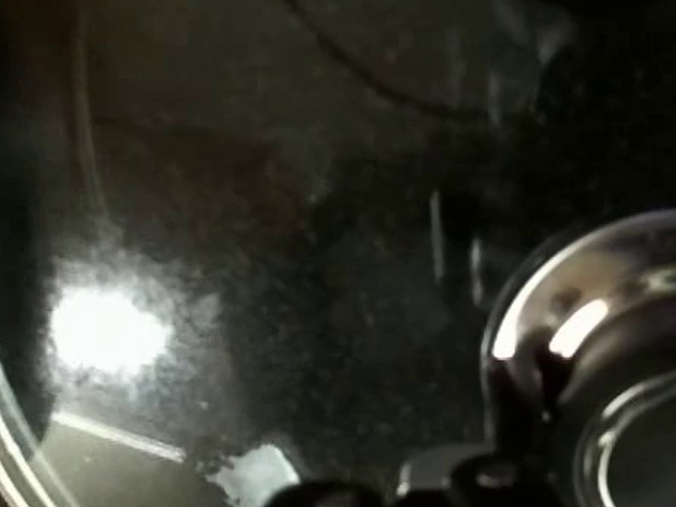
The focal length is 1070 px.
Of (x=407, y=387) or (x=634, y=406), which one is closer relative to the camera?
(x=634, y=406)

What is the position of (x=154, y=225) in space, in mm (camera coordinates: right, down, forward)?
(-34, -5, 214)

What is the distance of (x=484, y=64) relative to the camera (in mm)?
192

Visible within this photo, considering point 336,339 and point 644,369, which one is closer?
point 644,369

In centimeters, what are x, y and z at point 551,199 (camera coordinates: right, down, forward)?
(4.0, -1.0, 19.9)

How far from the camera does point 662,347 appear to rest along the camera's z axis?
0.147 meters

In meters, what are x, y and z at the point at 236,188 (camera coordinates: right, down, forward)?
(-0.019, -0.012, 0.208)

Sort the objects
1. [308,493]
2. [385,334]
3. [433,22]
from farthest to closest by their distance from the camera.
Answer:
1. [385,334]
2. [433,22]
3. [308,493]

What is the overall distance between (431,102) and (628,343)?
0.216 ft

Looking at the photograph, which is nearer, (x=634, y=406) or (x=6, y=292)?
(x=634, y=406)

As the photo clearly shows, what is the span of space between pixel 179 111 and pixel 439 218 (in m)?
0.052

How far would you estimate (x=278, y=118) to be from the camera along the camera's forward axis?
0.662ft

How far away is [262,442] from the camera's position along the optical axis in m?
0.229

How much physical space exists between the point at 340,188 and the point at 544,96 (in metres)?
0.042

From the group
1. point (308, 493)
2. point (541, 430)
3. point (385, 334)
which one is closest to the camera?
point (308, 493)

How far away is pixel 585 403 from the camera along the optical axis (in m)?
0.150

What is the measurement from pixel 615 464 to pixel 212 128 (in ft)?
0.325

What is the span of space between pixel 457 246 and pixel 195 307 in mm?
54

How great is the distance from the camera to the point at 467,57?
7.57 inches

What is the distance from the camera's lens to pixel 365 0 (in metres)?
0.192

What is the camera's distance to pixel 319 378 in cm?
22.1

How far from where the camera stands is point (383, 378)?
0.719ft
